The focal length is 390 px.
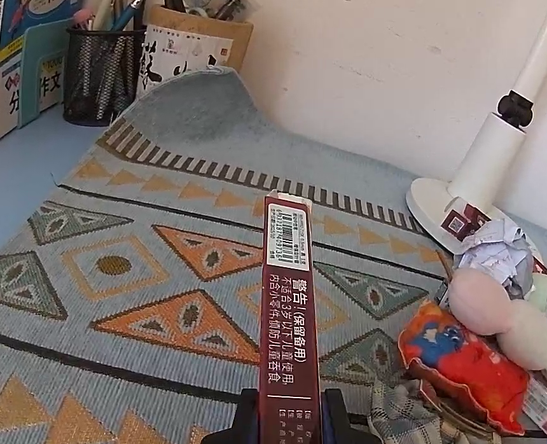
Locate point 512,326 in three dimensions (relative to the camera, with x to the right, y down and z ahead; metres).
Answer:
(0.126, 0.049, 0.173)

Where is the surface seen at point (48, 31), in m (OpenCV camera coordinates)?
(-0.219, -0.201, 0.309)

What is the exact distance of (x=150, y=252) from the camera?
21.6cm

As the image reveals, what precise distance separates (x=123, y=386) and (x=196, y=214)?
13.9cm

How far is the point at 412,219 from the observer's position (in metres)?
0.342

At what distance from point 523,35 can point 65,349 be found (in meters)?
0.493

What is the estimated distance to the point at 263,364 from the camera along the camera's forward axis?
0.110 metres

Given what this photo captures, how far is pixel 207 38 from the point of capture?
30.3 centimetres

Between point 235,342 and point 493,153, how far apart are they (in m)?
0.311

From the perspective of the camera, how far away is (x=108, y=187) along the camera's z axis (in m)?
0.263

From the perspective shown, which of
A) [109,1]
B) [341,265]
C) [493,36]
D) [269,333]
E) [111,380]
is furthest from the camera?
[493,36]

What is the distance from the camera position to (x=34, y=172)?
263 millimetres

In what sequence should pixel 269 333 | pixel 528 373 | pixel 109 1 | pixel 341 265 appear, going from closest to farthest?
1. pixel 269 333
2. pixel 528 373
3. pixel 341 265
4. pixel 109 1

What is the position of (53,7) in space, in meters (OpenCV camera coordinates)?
(-0.213, -0.224, 0.300)

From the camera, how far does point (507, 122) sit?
0.329m

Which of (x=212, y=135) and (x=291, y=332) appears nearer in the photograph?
(x=291, y=332)

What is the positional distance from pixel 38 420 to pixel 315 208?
242 millimetres

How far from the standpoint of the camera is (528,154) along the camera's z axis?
410 millimetres

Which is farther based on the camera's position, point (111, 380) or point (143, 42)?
point (143, 42)

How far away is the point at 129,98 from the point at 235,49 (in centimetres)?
12.3

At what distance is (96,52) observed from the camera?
0.321 metres

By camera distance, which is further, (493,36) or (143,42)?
(493,36)

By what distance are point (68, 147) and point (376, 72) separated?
0.309 meters
